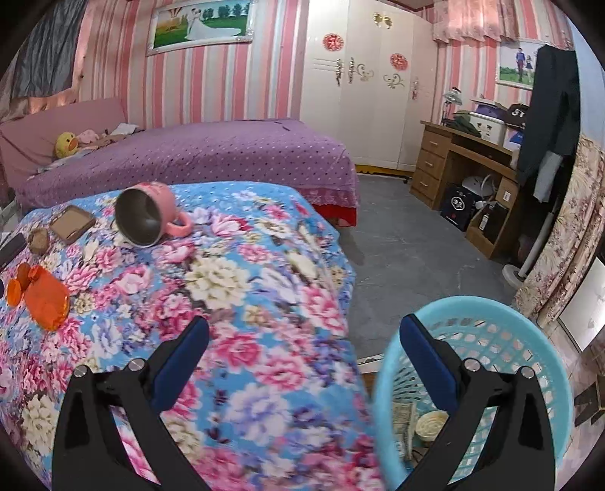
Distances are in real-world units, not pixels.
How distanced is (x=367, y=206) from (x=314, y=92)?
1.245 meters

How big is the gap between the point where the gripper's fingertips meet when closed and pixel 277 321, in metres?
0.053

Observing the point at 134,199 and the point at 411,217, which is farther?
the point at 411,217

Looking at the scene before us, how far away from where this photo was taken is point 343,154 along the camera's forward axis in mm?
928

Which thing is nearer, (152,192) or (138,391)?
(138,391)

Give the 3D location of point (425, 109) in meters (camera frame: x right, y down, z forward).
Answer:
(1.410, -1.600, 2.070)

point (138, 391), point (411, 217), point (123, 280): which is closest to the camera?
point (138, 391)

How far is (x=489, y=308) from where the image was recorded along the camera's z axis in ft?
0.635

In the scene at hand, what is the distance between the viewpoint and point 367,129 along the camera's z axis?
7.035ft

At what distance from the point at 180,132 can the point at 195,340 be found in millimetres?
1695

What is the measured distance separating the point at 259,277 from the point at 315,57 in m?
2.330

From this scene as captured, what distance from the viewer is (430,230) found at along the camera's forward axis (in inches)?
56.52

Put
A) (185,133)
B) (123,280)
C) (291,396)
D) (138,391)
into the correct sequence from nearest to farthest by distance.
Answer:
(138,391) → (291,396) → (123,280) → (185,133)

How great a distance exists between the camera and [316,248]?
294mm

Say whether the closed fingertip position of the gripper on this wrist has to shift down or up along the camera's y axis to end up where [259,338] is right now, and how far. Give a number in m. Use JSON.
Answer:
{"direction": "down", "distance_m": 0.030}

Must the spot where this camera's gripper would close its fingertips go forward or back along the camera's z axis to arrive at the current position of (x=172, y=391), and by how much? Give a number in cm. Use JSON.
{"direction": "back", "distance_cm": 6.5}

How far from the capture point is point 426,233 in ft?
4.551

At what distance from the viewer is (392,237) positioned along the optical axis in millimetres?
1310

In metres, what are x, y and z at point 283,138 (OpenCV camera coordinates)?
(-0.087, -0.498, 0.970)

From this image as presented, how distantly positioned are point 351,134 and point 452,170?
1.090 meters

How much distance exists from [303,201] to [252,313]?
253 millimetres

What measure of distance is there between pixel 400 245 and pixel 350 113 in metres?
1.552

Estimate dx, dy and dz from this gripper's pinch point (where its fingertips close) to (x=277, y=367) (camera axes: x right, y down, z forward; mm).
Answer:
(-18, 44, 13)

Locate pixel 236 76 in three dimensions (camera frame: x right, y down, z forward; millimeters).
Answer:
(-771, -1977, 2072)

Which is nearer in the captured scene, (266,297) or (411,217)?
(266,297)

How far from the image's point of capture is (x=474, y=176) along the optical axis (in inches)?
57.88

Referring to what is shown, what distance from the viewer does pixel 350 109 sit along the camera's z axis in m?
2.005
